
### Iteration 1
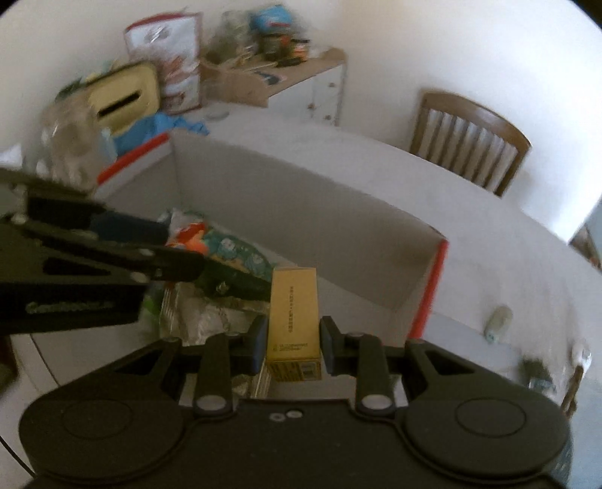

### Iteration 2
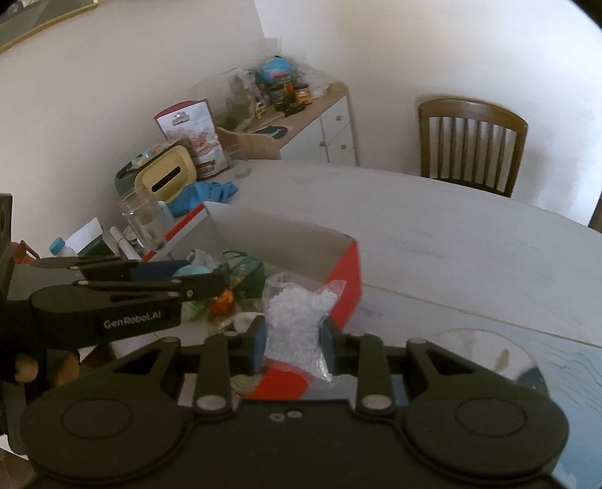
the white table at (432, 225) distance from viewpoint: 447 mm
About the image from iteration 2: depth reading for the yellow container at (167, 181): 640 mm
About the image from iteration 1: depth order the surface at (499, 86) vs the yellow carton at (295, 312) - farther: The surface at (499, 86)
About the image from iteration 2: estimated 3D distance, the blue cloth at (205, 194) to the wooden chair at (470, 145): 1001 mm
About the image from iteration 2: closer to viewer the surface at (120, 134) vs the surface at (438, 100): The surface at (120, 134)
